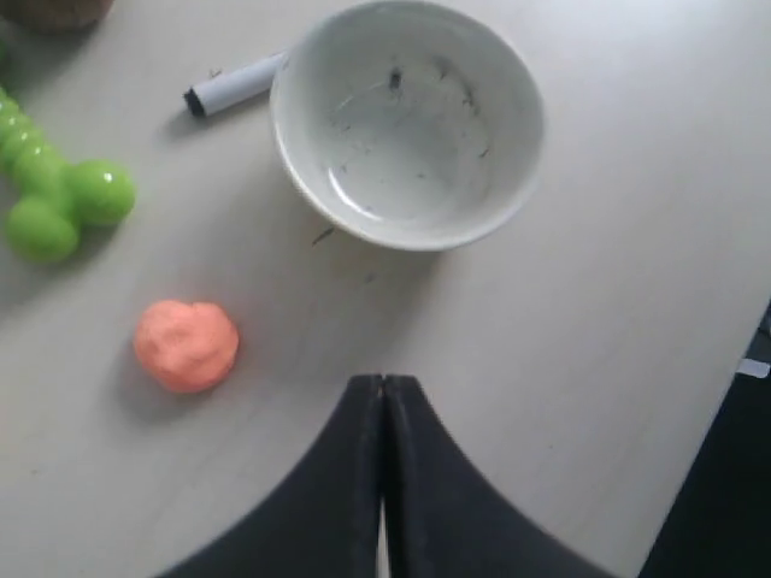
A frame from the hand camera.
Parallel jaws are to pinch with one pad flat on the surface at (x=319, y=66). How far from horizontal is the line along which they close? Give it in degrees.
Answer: 25 degrees
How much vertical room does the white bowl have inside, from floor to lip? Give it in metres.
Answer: 0.05m
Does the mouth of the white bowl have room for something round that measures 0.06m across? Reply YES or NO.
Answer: YES
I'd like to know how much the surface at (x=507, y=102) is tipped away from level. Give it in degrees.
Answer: 69 degrees
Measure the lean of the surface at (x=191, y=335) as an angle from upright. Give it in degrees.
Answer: 85 degrees
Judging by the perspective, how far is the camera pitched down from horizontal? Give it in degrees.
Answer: 76 degrees
